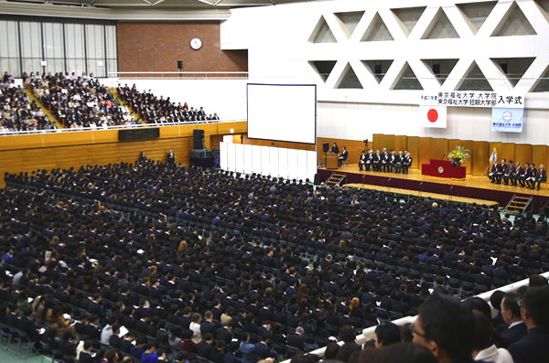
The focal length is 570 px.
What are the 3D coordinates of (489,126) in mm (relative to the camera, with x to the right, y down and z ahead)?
(10569, -2705, 27948)

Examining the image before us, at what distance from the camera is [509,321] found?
5486mm

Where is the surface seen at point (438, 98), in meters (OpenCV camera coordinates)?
(8.46, -4.29, 29.24)

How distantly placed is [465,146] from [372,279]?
18874mm

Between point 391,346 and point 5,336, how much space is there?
1135cm

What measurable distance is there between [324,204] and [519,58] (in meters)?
14.8

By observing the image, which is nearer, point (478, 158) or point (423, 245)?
point (423, 245)

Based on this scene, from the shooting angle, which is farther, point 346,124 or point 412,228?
point 346,124

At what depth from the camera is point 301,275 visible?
12.4 m

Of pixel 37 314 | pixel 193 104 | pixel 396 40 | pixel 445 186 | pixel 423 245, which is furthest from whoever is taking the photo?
pixel 193 104

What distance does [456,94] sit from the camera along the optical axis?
2851 cm

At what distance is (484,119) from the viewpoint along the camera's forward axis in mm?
28056

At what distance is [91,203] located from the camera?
71.3 feet

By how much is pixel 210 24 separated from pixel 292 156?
573 inches

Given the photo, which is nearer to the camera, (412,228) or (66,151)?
(412,228)

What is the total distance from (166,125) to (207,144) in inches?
124

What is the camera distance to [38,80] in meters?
34.1

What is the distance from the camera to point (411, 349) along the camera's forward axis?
2443mm

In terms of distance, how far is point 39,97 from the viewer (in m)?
32.9

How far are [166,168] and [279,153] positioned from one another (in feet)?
19.9

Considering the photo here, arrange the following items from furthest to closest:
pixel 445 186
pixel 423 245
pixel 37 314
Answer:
pixel 445 186
pixel 423 245
pixel 37 314

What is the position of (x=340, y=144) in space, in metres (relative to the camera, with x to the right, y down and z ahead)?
(3.98, -2.25, 34.06)

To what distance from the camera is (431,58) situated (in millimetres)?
29342
